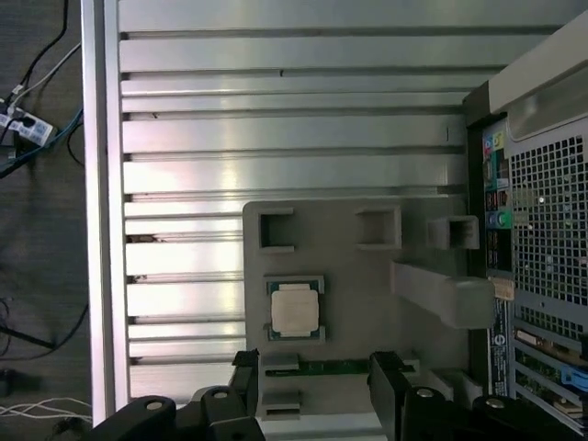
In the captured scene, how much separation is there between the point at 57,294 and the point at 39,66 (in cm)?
72.9

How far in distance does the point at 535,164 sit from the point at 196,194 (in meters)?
0.290

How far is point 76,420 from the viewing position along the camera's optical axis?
1.148m

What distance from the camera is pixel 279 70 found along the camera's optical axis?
0.355 m

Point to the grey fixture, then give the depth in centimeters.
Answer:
(367, 311), 34.9 centimeters

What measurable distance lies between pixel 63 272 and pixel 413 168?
117.2 cm

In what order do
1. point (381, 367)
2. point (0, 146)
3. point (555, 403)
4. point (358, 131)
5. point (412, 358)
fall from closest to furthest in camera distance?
point (381, 367)
point (555, 403)
point (412, 358)
point (358, 131)
point (0, 146)

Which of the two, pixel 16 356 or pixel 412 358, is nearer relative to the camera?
pixel 412 358

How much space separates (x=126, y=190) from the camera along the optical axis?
1.146 feet

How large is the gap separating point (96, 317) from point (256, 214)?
0.620 ft

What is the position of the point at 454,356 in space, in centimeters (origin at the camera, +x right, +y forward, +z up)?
(15.6, 35.1, -12.7)

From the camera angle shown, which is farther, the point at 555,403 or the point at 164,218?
the point at 164,218

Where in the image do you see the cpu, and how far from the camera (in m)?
(295, 308), 0.332 m

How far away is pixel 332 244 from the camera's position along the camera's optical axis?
0.349 meters

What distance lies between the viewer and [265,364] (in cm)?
32.7

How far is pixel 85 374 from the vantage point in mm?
1148

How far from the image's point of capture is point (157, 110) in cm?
35.1

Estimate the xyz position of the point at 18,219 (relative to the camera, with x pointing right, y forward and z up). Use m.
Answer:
(-0.871, 1.138, 0.019)

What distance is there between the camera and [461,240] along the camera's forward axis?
33.0 cm
